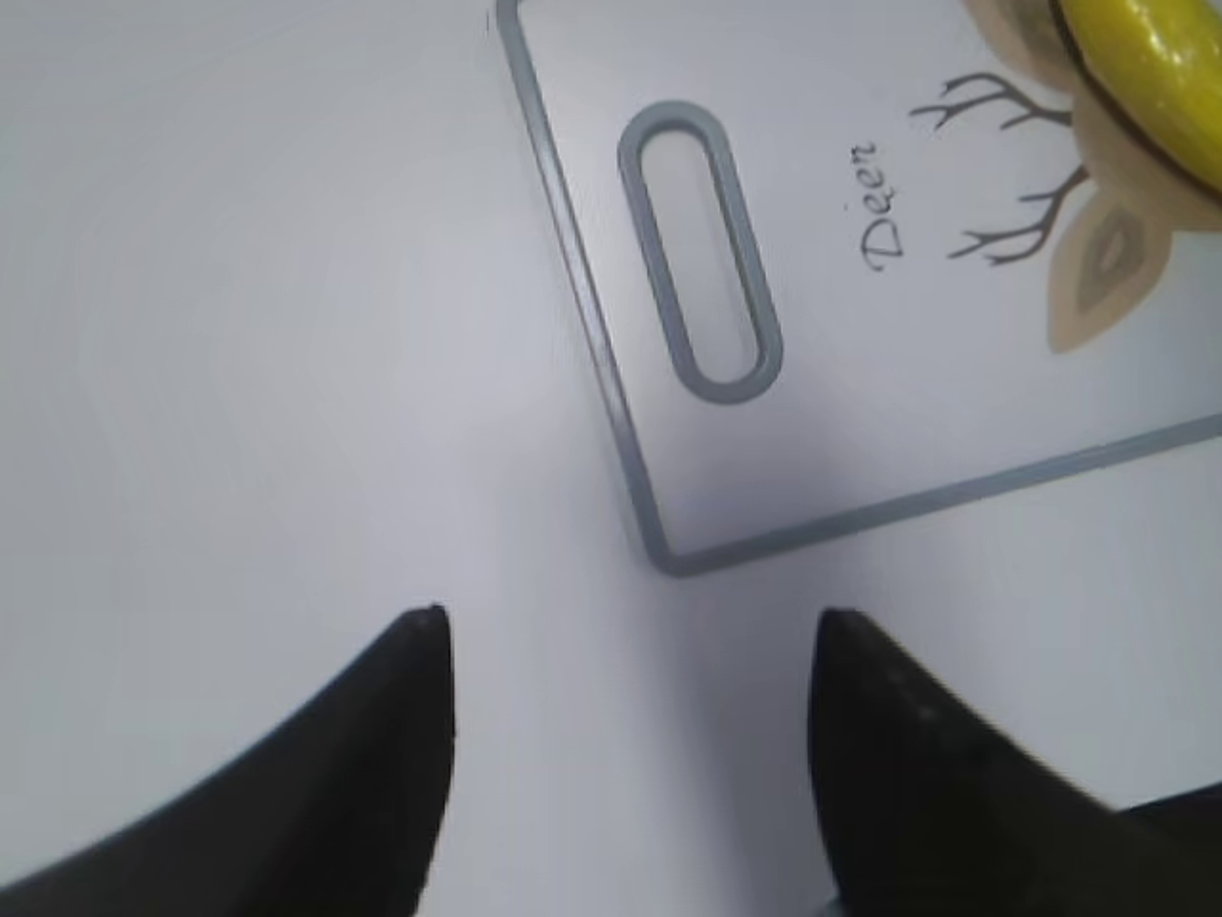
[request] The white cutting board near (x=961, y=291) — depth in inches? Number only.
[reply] 13.2
